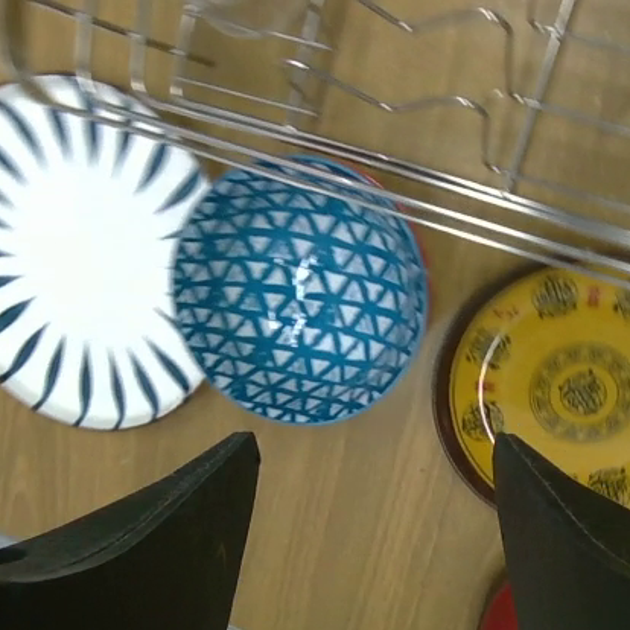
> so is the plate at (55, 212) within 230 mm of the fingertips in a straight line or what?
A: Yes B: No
B
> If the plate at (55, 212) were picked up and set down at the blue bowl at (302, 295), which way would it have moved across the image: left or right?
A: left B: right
B
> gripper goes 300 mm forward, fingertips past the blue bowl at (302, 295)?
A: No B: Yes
B
